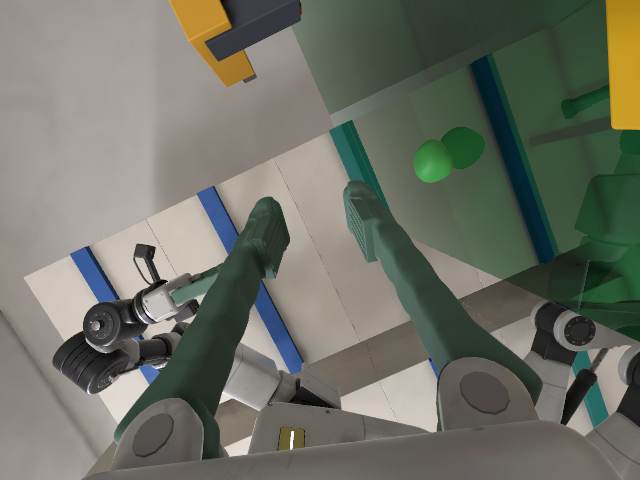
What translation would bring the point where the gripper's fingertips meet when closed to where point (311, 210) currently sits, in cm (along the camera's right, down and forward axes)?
(-2.6, -8.5, 83.1)

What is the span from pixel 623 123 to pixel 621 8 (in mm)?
38

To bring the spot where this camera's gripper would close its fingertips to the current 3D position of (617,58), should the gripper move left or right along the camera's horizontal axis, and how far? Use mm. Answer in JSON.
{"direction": "right", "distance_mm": 105}

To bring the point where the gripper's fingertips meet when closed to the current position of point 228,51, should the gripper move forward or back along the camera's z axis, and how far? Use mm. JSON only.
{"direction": "forward", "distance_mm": 229}

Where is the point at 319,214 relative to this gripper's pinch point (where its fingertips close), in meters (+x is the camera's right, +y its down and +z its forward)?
(0.001, -0.072, 0.834)

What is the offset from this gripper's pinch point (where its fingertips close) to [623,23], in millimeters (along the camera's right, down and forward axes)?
(101, -56, -80)

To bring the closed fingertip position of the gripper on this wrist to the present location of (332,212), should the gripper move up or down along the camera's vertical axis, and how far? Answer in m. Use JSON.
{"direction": "up", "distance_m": 0.079}

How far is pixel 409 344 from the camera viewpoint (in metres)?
1.234

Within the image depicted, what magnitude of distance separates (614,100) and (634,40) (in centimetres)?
2.0

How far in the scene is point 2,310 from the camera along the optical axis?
188.2cm

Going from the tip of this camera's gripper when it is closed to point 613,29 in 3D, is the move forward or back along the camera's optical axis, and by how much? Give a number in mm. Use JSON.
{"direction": "back", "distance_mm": 76}

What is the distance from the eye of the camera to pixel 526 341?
1097 mm

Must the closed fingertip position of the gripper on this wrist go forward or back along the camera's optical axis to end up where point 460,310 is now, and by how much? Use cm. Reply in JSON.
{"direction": "back", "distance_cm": 9.0}

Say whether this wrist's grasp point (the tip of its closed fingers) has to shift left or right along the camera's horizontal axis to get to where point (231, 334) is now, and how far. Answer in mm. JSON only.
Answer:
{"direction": "left", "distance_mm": 31}

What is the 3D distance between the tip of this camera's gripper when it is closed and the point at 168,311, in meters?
0.395

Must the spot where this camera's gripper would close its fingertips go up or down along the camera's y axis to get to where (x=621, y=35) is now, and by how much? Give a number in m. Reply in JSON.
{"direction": "up", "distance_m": 0.053}

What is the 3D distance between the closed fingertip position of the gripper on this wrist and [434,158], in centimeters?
23.0

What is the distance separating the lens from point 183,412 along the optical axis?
0.073 metres

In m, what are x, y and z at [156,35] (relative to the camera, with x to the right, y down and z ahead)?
(-0.914, -1.143, 1.658)
